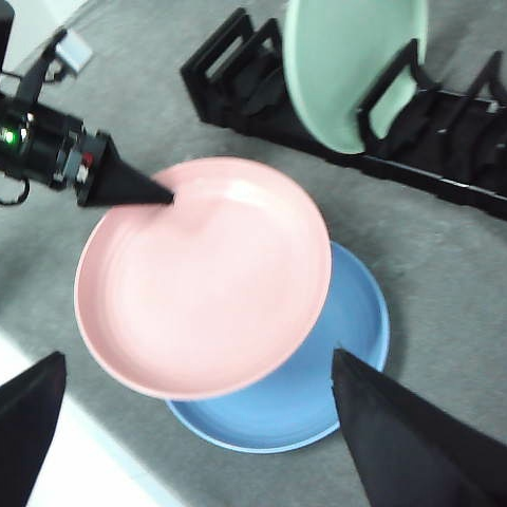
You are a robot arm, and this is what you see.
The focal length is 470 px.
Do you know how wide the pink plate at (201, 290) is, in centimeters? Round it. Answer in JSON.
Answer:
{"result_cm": 20}
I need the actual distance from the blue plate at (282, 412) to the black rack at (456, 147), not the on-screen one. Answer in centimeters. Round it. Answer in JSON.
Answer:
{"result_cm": 28}
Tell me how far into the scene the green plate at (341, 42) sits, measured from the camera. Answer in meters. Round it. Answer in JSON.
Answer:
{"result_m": 0.43}
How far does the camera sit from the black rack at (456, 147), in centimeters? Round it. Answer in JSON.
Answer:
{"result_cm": 43}
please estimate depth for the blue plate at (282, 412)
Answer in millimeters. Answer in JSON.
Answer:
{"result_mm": 377}
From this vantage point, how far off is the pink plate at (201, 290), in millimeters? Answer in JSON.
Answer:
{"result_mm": 371}
